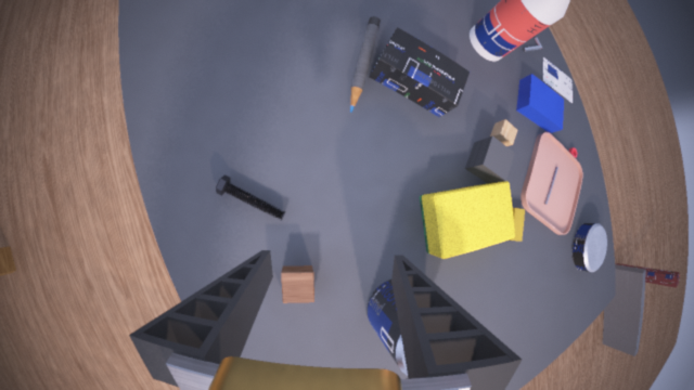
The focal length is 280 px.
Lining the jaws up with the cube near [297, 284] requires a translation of 0.042 m to the left and 0.079 m down.
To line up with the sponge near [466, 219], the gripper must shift right.
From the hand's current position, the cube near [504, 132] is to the right.
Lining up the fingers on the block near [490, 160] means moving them 0.172 m to the right and 0.034 m up.
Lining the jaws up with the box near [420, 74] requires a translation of 0.083 m to the right and 0.127 m up.
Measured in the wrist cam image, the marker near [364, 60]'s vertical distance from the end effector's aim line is 0.146 m up.
